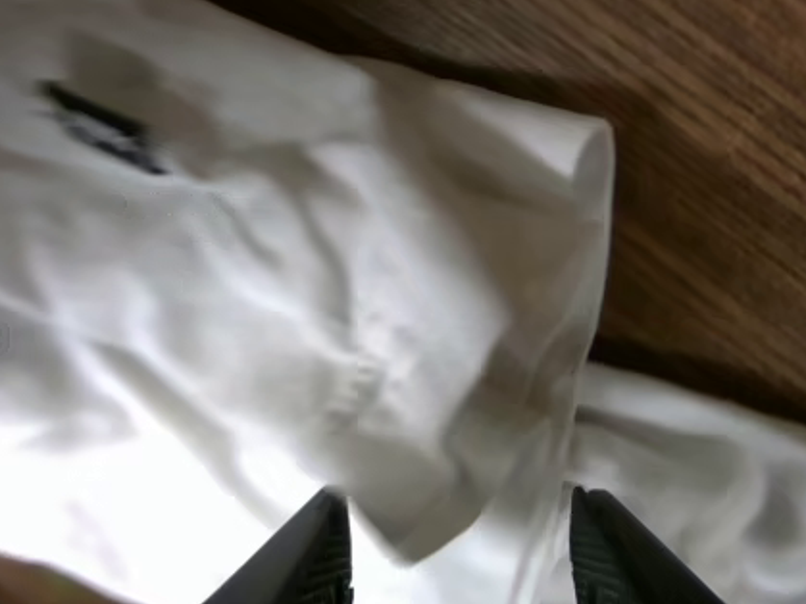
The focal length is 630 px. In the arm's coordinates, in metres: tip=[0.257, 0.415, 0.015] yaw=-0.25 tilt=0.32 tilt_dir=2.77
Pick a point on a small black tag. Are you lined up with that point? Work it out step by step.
Small black tag: at (102, 127)
Where the gripper would land: (489, 482)
Error right in the image ≈ -0.066 m
Error up in the image ≈ 0.054 m
Image right, in the arm's axes = (cos(yaw), sin(yaw)) = (cos(-0.25), sin(-0.25)) = (0.969, -0.247)
Image up, in the arm's axes = (-sin(yaw), cos(yaw)) = (0.247, 0.969)
Move = error right · image right + error up · image up = -0.066 · (0.969, -0.247) + 0.054 · (0.247, 0.969) = (-0.051, 0.069) m
Goal = tip + move = (0.257, 0.415) + (-0.051, 0.069) = (0.206, 0.484) m
Distance to move = √((-0.051)² + 0.069²) = 0.086 m
Lined up (within 0.02 m)? 0.086 ≥ 0.02, so no
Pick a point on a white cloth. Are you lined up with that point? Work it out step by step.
White cloth: at (243, 329)
Where the gripper would land: (489, 482)
Error right in the image ≈ -0.044 m
Error up in the image ≈ 0.021 m
Image right, in the arm's axes = (cos(yaw), sin(yaw)) = (cos(-0.25), sin(-0.25)) = (0.969, -0.247)
Image up, in the arm's axes = (-sin(yaw), cos(yaw)) = (0.247, 0.969)
Move = error right · image right + error up · image up = -0.044 · (0.969, -0.247) + 0.021 · (0.247, 0.969) = (-0.037, 0.031) m
Goal = tip + move = (0.257, 0.415) + (-0.037, 0.031) = (0.220, 0.446) m
Distance to move = √((-0.037)² + 0.031²) = 0.048 m
Lined up (within 0.02 m)? 0.048 ≥ 0.02, so no
